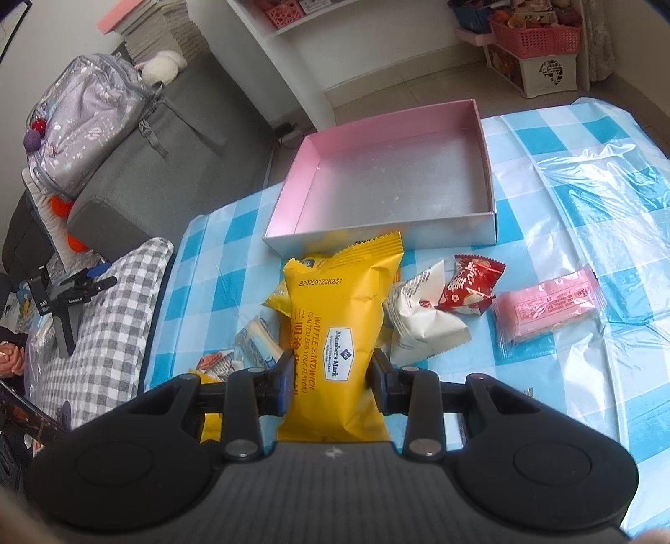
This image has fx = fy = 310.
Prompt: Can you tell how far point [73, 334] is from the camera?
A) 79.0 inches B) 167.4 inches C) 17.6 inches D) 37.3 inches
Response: C

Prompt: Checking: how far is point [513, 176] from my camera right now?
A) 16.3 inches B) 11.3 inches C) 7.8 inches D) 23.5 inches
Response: B

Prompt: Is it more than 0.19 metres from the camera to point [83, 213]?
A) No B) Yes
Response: B

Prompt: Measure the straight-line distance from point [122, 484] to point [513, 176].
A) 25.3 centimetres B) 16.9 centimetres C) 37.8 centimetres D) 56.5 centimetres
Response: C

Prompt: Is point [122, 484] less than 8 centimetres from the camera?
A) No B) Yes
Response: B

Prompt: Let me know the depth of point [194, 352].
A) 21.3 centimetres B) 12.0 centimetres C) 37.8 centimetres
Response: C

